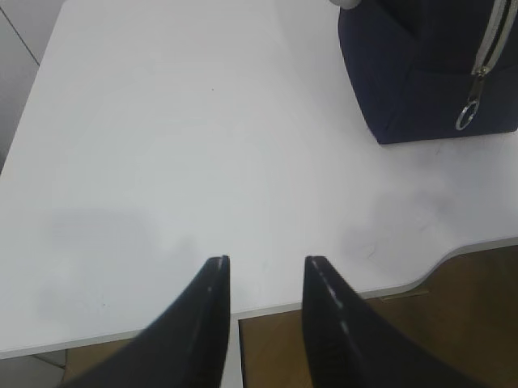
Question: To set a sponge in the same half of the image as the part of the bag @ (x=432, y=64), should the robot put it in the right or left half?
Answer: Right

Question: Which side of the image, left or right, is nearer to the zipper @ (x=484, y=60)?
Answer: Right

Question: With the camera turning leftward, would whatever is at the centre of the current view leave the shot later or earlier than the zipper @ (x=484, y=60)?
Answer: Later

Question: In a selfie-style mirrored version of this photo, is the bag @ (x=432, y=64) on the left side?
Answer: Yes

